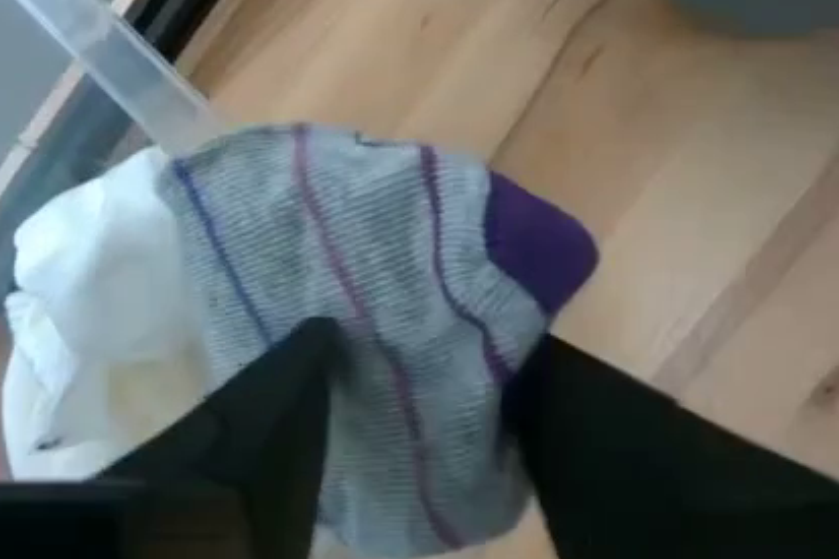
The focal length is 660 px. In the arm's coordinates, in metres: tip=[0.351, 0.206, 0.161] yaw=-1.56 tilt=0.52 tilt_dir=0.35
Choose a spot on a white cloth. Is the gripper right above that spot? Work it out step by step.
White cloth: at (102, 320)
Going straight down, the gripper lands at: (421, 347)
Gap right in the picture ~ -0.106 m
Gap up in the picture ~ 0.005 m
Picture right, in the arm's axes = (cos(yaw), sin(yaw)) = (cos(-1.56), sin(-1.56)) = (0.011, -1.000)
Picture up, in the arm's axes = (-sin(yaw), cos(yaw)) = (1.000, 0.011)
Move = gap right * picture right + gap up * picture up = -0.106 * (0.011, -1.000) + 0.005 * (1.000, 0.011) = (0.004, 0.106) m
New position = tip + move = (0.351, 0.206) + (0.004, 0.106) = (0.355, 0.312) m
Length of the move = sqrt(0.004**2 + 0.106**2) = 0.106 m
Lined up (within 0.02 m)? 0.106 >= 0.02, so no
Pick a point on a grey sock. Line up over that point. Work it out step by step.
Grey sock: at (356, 309)
Going straight down, the gripper lands at: (421, 347)
Gap right in the picture ~ -0.009 m
Gap up in the picture ~ 0.006 m
Picture right, in the arm's axes = (cos(yaw), sin(yaw)) = (cos(-1.56), sin(-1.56)) = (0.011, -1.000)
Picture up, in the arm's axes = (-sin(yaw), cos(yaw)) = (1.000, 0.011)
Move = gap right * picture right + gap up * picture up = -0.009 * (0.011, -1.000) + 0.006 * (1.000, 0.011) = (0.006, 0.009) m
New position = tip + move = (0.351, 0.206) + (0.006, 0.009) = (0.357, 0.215) m
Length of the move = sqrt(0.006**2 + 0.009**2) = 0.011 m
Lined up already (within 0.02 m)? 0.011 < 0.02, so yes
